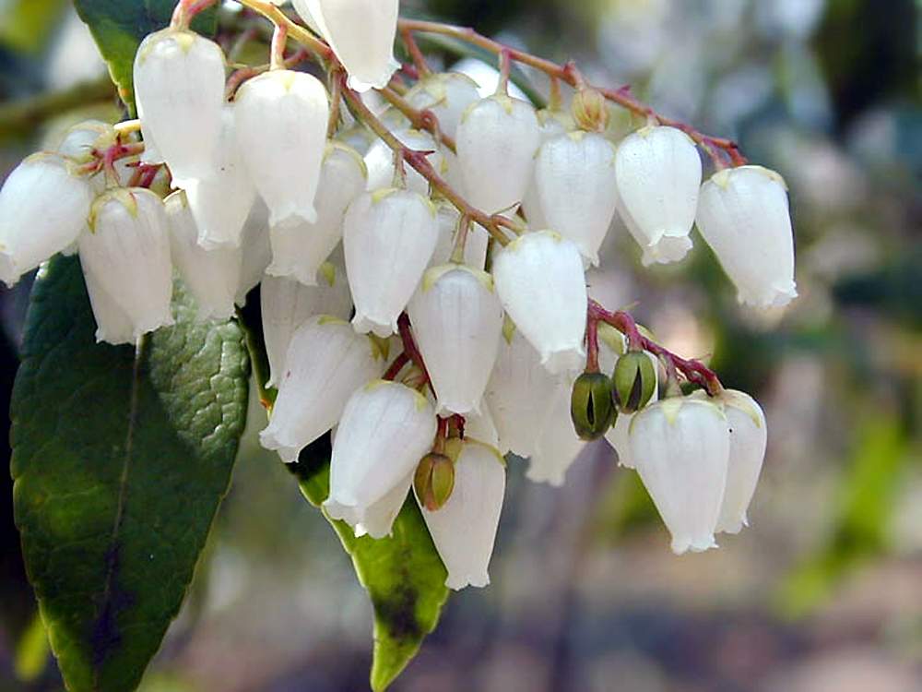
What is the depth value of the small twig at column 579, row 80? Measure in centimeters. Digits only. 11.8
